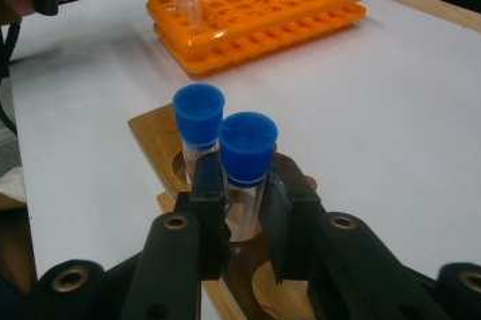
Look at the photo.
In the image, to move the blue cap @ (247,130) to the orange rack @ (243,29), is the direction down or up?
up
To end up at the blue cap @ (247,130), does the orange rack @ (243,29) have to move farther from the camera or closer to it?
closer
